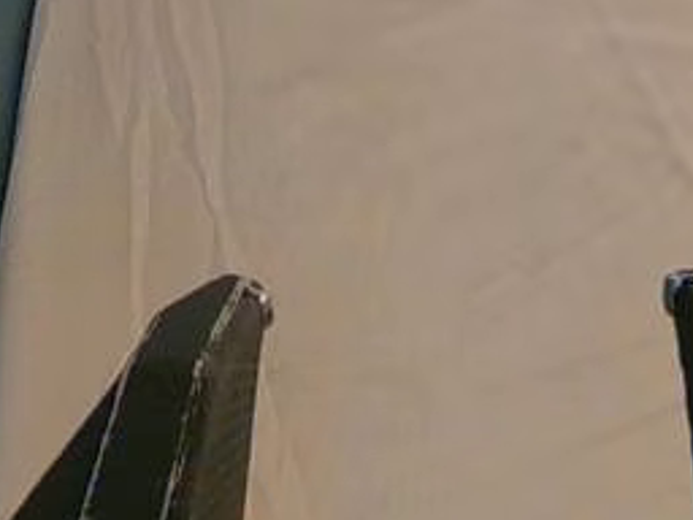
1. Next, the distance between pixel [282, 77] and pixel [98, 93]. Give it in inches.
Going straight from pixel [282, 77] to pixel [98, 93] covers 4.4 inches.
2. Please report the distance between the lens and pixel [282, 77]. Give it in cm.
The camera sees pixel [282, 77] at a depth of 65.4 centimetres.
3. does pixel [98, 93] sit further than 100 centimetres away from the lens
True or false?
False
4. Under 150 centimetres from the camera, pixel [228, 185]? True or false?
True
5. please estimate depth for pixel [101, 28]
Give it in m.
The z-distance from the camera to pixel [101, 28] is 0.699 metres.
